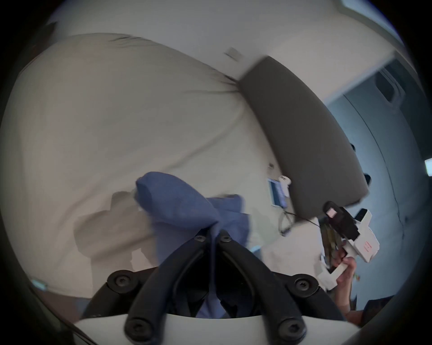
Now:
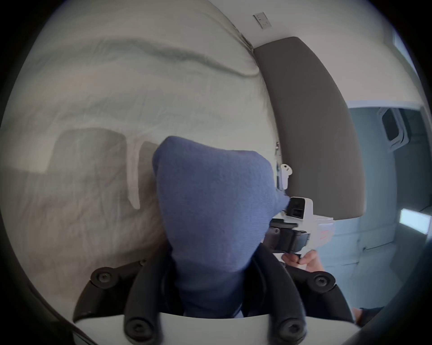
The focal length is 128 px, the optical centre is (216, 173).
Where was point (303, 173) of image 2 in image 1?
[301, 179]
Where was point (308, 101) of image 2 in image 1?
[290, 115]
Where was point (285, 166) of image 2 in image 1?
[282, 178]
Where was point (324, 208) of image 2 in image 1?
[327, 202]
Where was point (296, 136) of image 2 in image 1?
[288, 150]
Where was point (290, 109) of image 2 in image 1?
[278, 128]
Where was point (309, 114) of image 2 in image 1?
[293, 127]
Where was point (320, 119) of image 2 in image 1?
[303, 127]
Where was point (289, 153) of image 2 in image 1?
[286, 166]
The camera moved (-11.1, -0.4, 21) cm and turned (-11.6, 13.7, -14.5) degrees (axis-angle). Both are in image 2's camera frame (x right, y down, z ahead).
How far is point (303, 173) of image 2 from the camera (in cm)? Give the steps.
In image 1: (301, 179)
Lens distortion: too large to triangulate
Estimated depth ≈ 56.3 cm
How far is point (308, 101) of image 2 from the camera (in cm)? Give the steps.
In image 1: (290, 115)
Lens distortion: too large to triangulate
Estimated depth ≈ 54.5 cm
